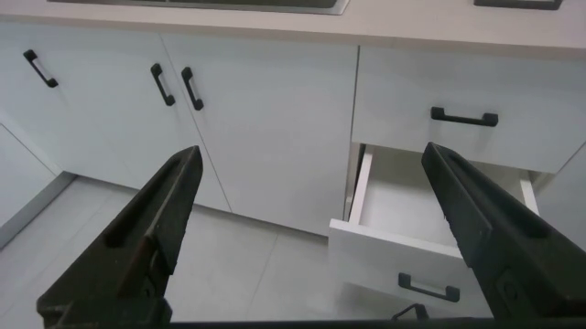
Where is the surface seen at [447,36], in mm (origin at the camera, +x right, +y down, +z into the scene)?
(231, -191, 436)

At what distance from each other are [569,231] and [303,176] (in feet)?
1.965

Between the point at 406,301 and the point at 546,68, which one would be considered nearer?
the point at 546,68

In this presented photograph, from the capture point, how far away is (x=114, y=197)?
48.53 inches

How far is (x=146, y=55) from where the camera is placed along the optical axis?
2.065 ft

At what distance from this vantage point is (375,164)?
2.638 feet

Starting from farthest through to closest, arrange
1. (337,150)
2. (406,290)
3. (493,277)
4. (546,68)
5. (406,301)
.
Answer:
(406,301), (337,150), (406,290), (546,68), (493,277)

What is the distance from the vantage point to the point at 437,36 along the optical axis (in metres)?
0.435

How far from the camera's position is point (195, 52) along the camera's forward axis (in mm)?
586

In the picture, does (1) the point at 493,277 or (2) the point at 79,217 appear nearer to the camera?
(1) the point at 493,277

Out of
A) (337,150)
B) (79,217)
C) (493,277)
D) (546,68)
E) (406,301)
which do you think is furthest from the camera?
(79,217)

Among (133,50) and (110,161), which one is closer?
(133,50)

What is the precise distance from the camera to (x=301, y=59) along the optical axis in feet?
1.731

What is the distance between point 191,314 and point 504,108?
962 mm

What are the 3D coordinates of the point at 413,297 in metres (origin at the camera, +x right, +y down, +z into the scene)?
(0.240, 0.254, 0.576)

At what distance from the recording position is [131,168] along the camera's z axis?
100.5 cm

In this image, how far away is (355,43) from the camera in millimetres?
466

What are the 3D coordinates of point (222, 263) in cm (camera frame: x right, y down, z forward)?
(-22.6, 33.1, 102.3)

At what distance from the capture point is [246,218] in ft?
3.687

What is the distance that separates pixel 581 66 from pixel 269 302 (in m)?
0.897

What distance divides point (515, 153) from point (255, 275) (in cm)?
78.8

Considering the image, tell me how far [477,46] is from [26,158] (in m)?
1.405

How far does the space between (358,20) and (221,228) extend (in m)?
0.855
